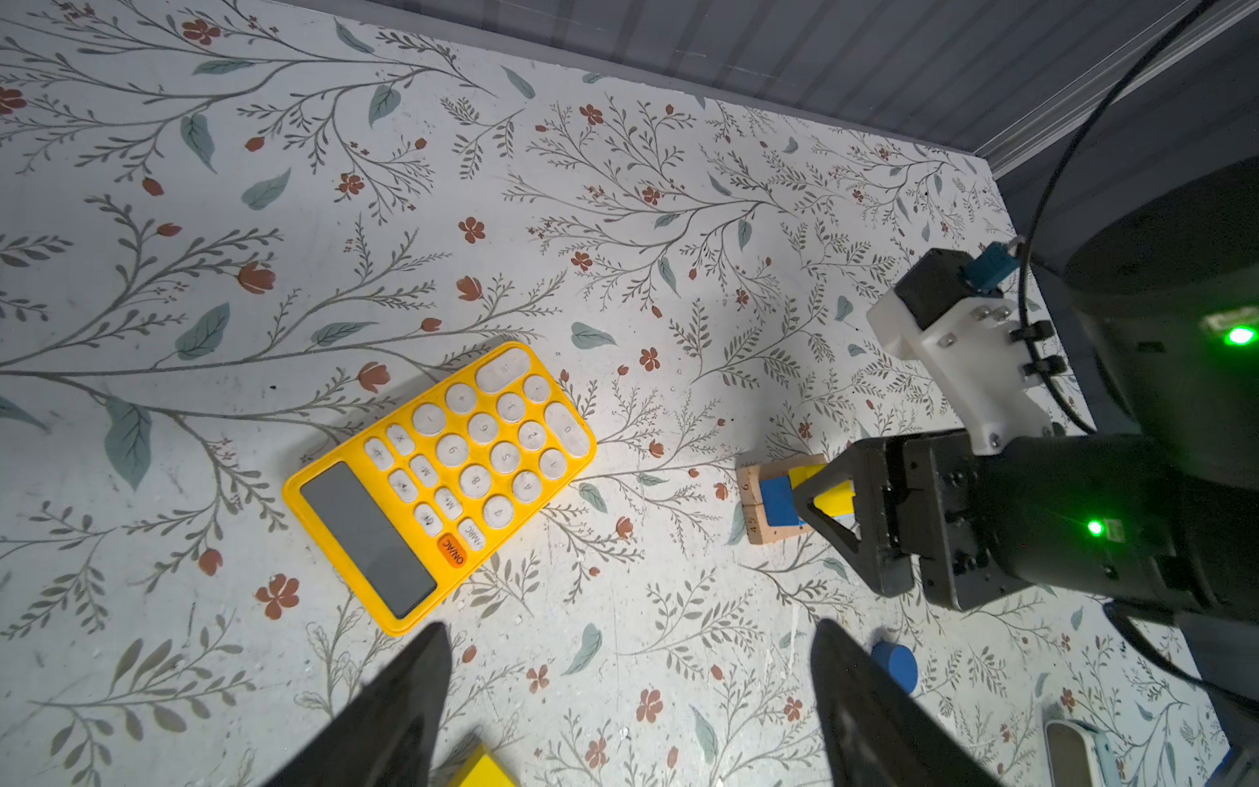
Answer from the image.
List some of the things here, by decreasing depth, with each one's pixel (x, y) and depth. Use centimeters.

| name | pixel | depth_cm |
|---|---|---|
| small wooden box | [749, 479] | 30.9 |
| yellow block | [837, 502] | 27.2 |
| yellow calculator | [409, 506] | 21.9 |
| blue block | [985, 273] | 20.1 |

